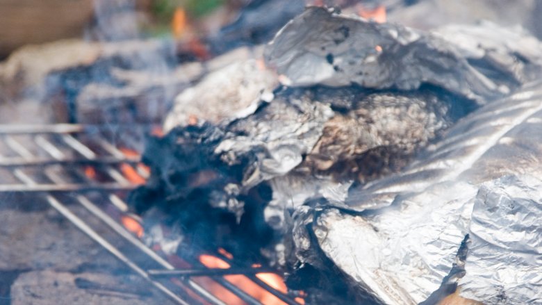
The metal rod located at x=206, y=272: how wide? 0.6 cm, roughly.
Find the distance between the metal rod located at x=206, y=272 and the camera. 53.0 cm or so.
